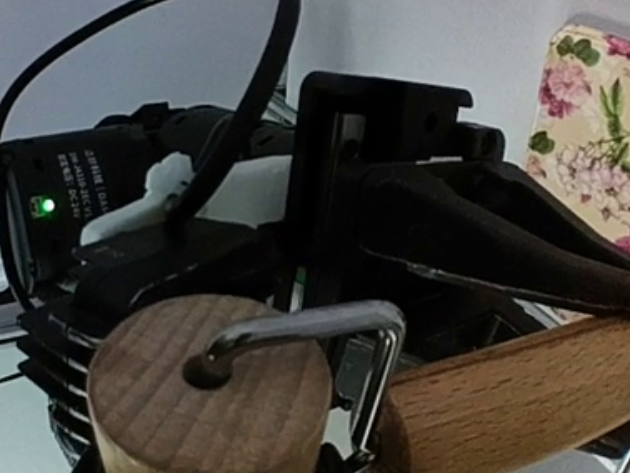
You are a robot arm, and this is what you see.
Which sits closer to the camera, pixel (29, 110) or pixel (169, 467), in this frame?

Pixel (169, 467)

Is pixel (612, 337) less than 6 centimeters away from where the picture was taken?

No

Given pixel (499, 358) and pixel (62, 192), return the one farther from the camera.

Pixel (62, 192)

